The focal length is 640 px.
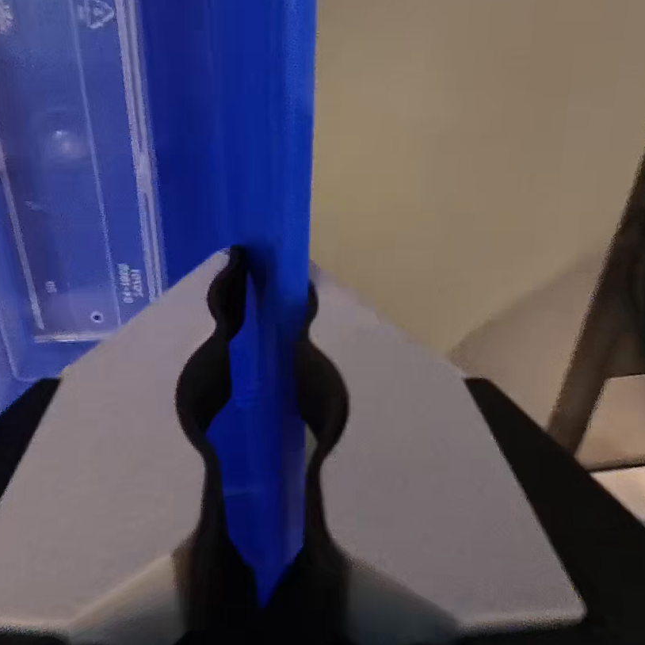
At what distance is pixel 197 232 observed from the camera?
0.645ft

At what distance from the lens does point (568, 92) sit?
0.233m

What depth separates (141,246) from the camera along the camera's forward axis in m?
0.196

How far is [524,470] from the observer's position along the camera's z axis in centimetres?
8.3

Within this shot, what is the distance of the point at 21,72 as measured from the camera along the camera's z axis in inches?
6.66

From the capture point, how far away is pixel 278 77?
100 mm
